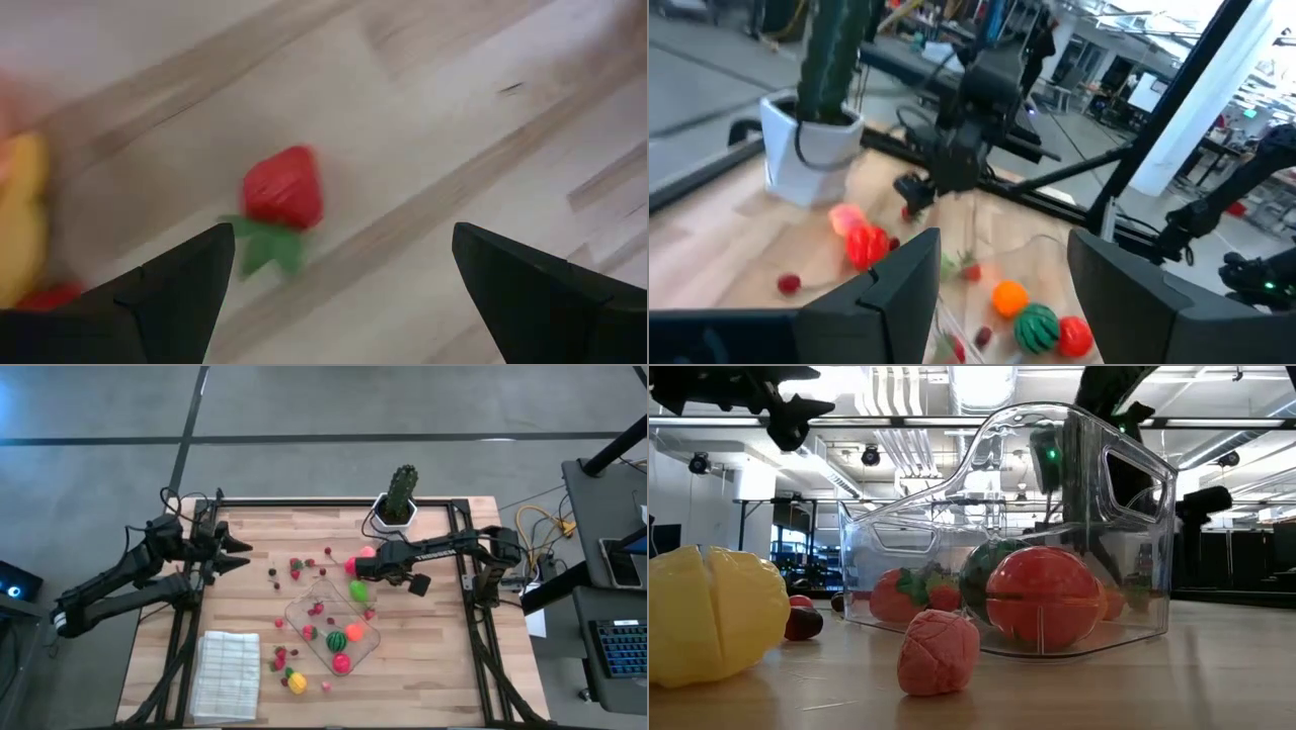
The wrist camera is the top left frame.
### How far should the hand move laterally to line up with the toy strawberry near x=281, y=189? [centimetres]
Left 2.5 centimetres.

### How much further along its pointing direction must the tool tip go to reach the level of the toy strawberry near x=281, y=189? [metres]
0.010 metres.

